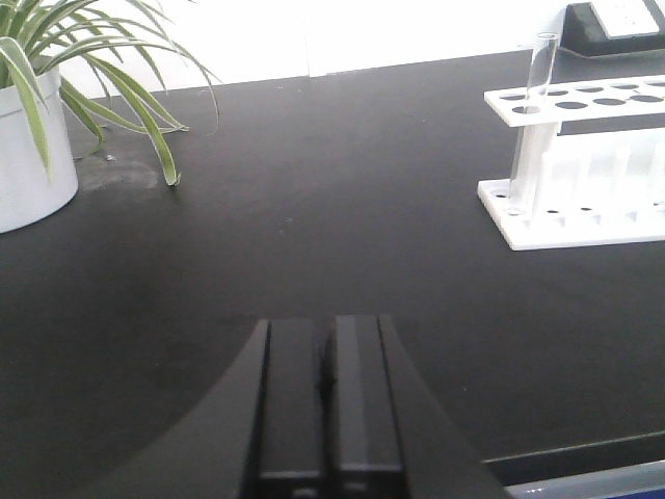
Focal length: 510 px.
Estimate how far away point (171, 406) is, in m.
0.294
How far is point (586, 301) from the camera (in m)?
0.340
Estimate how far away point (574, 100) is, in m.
0.397
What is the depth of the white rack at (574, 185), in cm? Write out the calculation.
True size ≈ 13.5 cm
Edges: (568, 83), (578, 245)
Apparent size = √((578 − 568)² + (245 − 83)²) = 162 px
Depth = focal length × true size ÷ apparent size = 510 × 13.5 ÷ 162 = 42.5 cm
